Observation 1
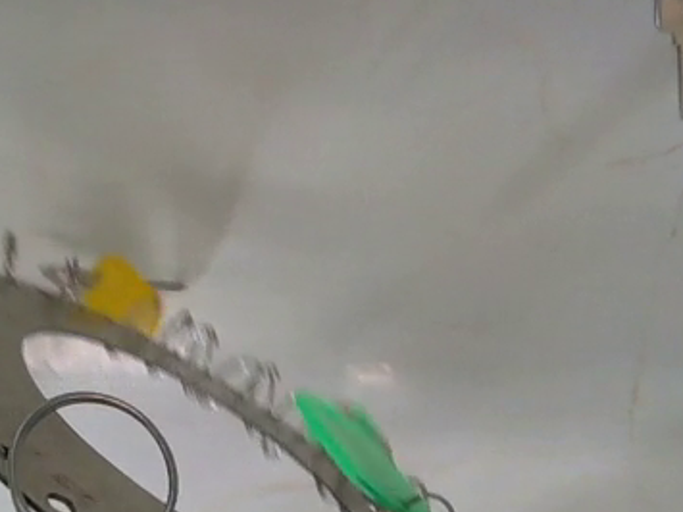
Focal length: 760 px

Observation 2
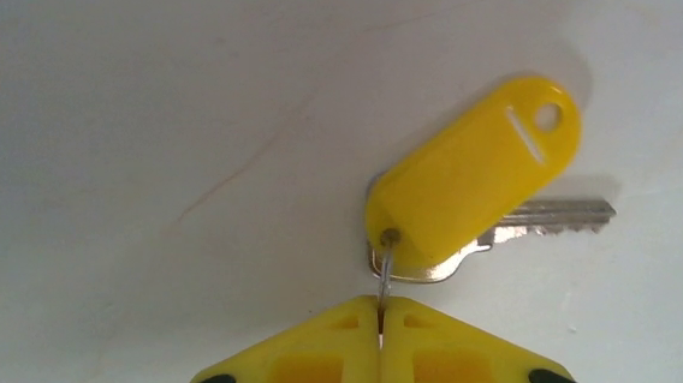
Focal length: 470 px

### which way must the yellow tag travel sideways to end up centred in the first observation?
right

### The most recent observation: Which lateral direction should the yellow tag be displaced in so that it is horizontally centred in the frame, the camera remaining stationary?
left

